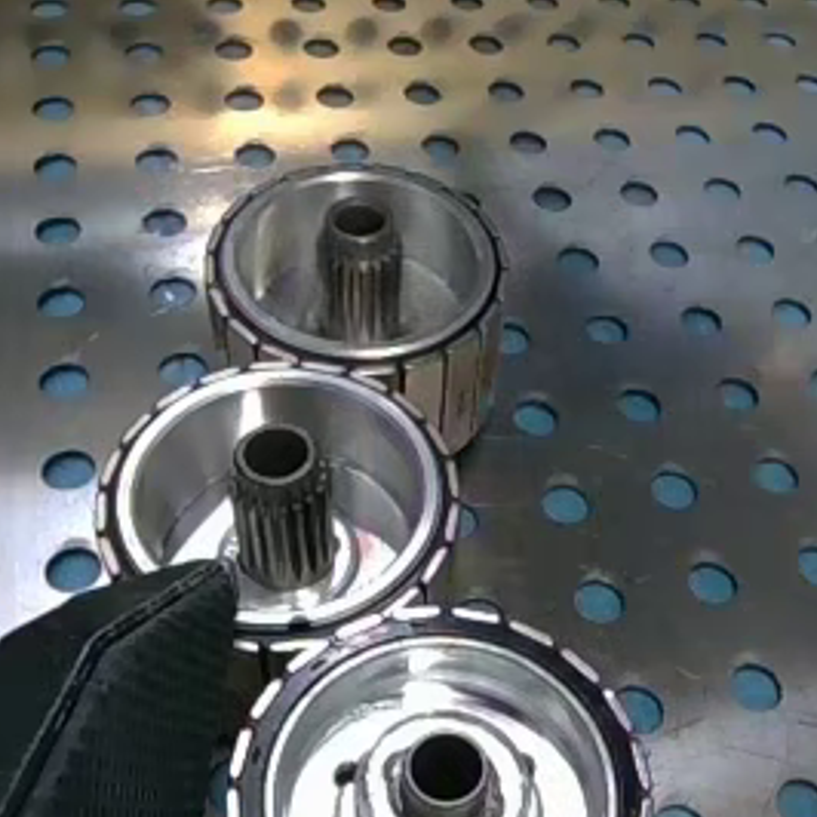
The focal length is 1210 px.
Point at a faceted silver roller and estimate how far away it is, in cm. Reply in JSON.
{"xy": [367, 271], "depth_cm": 14.5}
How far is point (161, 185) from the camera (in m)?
0.186
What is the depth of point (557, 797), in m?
0.134
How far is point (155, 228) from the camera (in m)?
0.181
